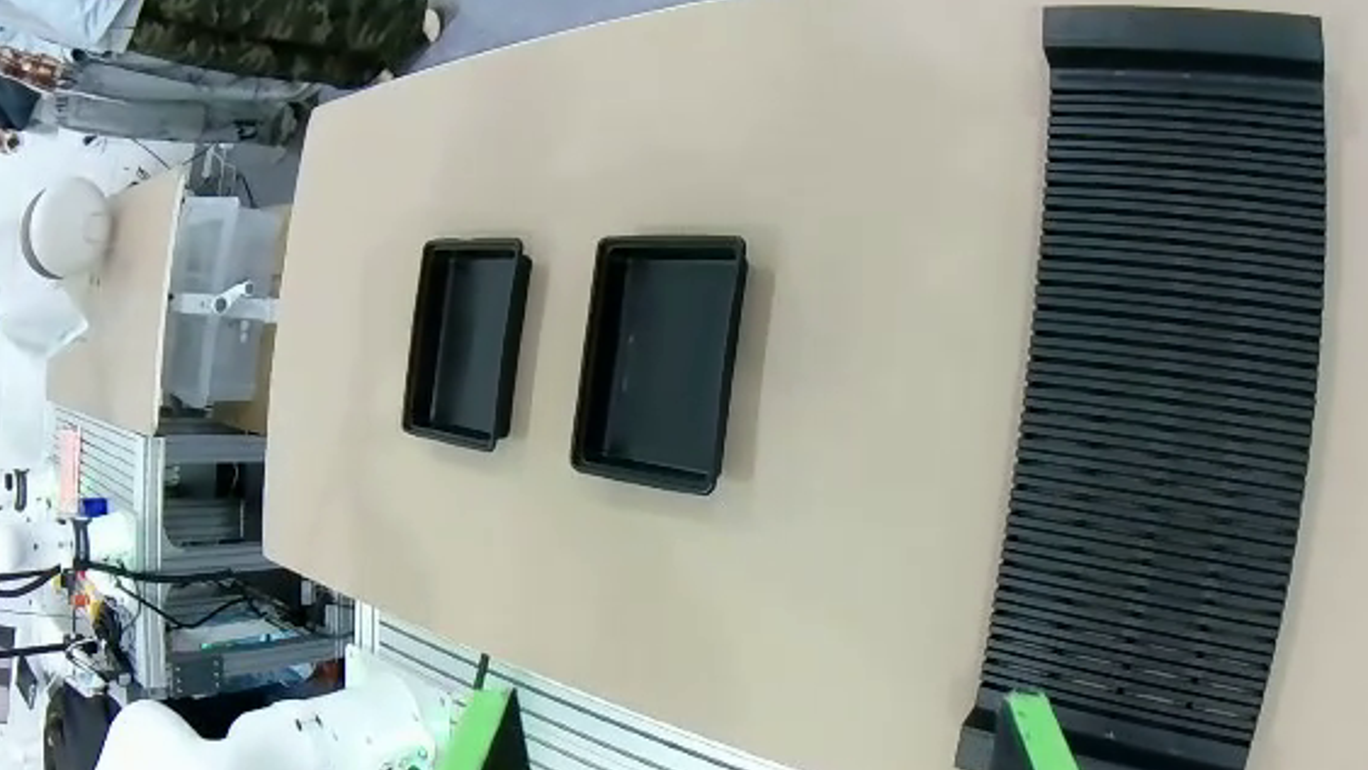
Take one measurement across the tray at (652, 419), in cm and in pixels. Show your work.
Physical size ≈ 19.0 cm
Edge pixels: (642, 484), (674, 239)
Apparent size = √((674 - 642)² + (484 - 239)²) = 247 px
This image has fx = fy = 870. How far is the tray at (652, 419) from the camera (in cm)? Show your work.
Distance from the camera = focal length · physical size / apparent size = 870 · 19.0 / 247 = 66.9 cm
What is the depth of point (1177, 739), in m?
0.460
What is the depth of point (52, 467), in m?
2.054
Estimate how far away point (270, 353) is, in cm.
198.3
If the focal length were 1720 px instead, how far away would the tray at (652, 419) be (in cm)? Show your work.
Distance from the camera = focal length · physical size / apparent size = 1720 · 19.0 / 247 = 132.3 cm
